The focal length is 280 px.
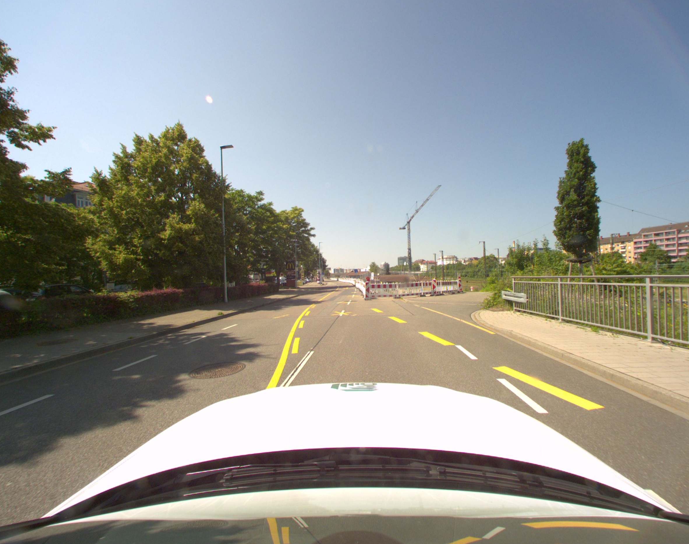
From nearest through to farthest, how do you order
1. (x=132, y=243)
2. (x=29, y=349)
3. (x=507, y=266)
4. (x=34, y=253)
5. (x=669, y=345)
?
(x=669, y=345) < (x=29, y=349) < (x=34, y=253) < (x=132, y=243) < (x=507, y=266)

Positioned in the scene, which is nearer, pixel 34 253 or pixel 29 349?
pixel 29 349

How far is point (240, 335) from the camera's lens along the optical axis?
7.85 meters

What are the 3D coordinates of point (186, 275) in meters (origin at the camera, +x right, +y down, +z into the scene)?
(-8.73, 0.18, 15.80)

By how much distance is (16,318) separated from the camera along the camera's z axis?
753 cm

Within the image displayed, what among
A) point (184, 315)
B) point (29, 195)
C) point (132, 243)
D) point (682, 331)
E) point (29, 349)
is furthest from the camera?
point (132, 243)

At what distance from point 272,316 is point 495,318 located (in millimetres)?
8548

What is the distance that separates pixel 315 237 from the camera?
4990 cm

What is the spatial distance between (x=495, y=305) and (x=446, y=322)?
4.16 metres

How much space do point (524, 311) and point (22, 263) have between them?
59.5 ft

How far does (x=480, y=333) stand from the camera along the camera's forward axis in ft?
23.2

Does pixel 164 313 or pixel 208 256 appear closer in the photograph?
pixel 164 313

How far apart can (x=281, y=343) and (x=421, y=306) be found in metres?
8.83

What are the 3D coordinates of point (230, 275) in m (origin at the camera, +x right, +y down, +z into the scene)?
(-8.42, 0.29, 21.17)

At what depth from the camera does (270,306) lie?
17.1 m

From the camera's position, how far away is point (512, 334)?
666cm

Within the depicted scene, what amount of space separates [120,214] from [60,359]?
1206cm

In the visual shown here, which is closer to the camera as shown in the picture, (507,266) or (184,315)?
(184,315)

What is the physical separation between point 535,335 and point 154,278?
18.0 metres

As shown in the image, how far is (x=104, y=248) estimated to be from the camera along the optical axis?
14.4 metres

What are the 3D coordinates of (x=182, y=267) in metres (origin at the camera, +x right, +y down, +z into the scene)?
(-9.40, -0.23, 16.61)

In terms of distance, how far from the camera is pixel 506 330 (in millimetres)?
6957

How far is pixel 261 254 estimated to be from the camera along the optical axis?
108 feet
